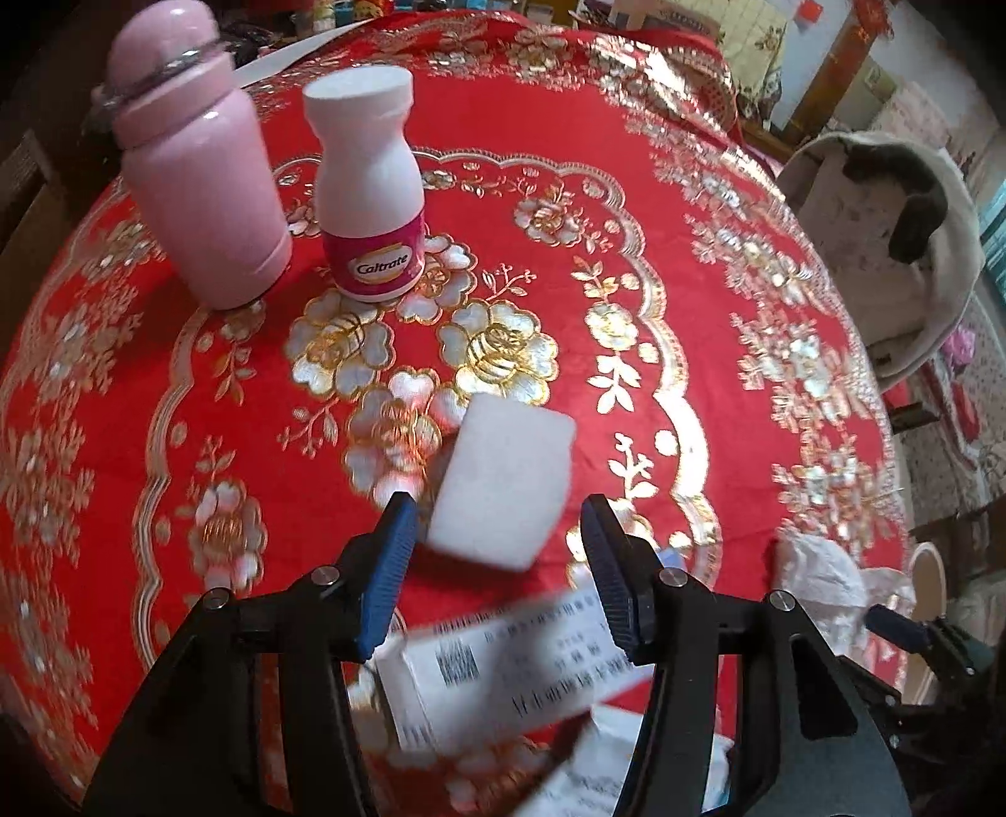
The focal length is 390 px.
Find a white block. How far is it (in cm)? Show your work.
Pixel: (504, 489)
Endpoints: (482, 562), (528, 405)
Span in the image = √((528 − 482)² + (562 − 405)²) = 164 px
Physical span ≈ 5.6 cm
Distance = focal length × physical span ÷ span in the image = 390 × 5.6 ÷ 164 = 13.3 cm
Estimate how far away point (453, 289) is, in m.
0.191
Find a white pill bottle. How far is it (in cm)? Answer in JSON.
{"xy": [368, 185], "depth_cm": 12.3}
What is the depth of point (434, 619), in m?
0.130
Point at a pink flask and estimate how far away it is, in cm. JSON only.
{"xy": [221, 222], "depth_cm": 12.4}
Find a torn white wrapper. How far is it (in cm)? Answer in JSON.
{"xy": [473, 682], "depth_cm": 10.6}
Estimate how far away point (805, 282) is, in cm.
26.3
